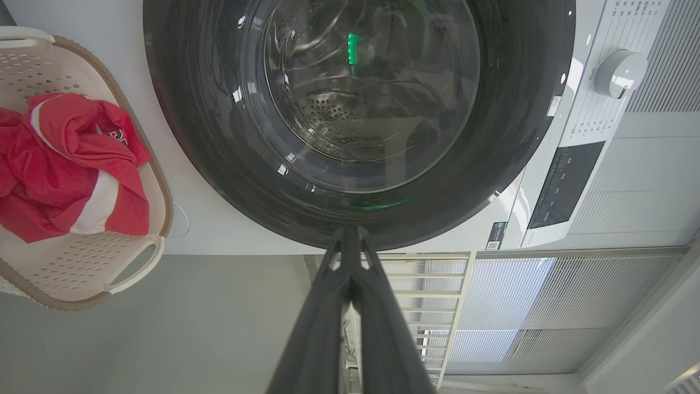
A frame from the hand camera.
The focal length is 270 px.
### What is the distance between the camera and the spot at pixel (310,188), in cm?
40.8 cm

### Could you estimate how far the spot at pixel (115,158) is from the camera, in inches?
12.5 in

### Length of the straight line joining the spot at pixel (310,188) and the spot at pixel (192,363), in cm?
60.2 cm

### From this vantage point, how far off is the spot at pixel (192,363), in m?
0.647 m

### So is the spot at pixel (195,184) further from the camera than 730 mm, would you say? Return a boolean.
false

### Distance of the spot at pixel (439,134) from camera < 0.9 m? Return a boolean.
true

